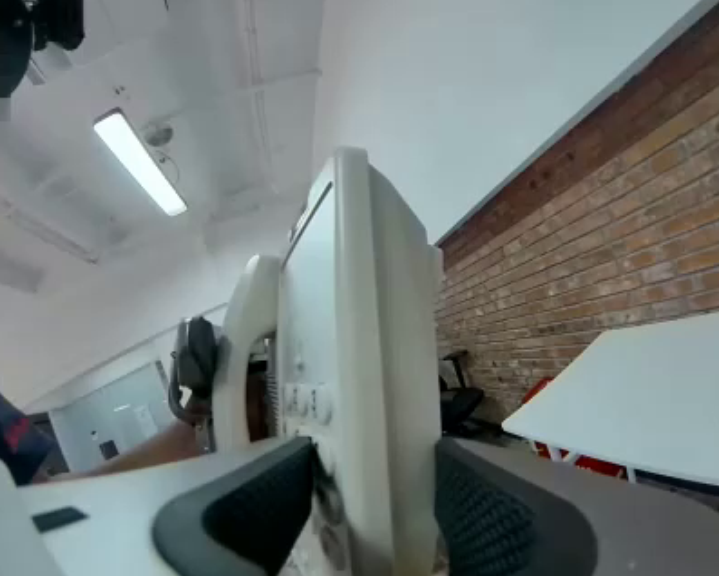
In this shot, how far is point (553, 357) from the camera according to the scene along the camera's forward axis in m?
1.083

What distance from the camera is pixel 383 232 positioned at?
111mm

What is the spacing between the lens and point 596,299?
0.802 meters

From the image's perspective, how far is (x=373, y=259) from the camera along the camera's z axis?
105 millimetres

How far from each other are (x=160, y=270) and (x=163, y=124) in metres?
1.688

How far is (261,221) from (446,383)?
2.632m

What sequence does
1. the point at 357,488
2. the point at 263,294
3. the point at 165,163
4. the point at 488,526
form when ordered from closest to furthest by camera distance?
the point at 488,526
the point at 357,488
the point at 263,294
the point at 165,163

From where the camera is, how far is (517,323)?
49.36 inches

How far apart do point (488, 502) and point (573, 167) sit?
41.67 inches

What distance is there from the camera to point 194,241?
9.671 ft

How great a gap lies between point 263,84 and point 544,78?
1970mm

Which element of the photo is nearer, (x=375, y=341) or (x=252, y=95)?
(x=375, y=341)

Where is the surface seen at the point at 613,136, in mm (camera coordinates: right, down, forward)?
(726, -462, 565)

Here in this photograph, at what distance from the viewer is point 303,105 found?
2.129m

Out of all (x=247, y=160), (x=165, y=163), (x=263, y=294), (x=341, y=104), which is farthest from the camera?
(x=247, y=160)

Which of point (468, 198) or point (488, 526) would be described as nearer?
point (488, 526)

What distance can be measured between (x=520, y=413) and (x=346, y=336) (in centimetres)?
79.1

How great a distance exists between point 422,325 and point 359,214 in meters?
0.050

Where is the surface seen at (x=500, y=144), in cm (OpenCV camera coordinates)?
(47.5, -50.4, 82.4)

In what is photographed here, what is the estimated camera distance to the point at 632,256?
0.631 m

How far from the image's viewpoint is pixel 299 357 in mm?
124

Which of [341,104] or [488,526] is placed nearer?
[488,526]

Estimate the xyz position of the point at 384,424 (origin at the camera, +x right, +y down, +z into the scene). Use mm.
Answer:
(8, 48, 89)
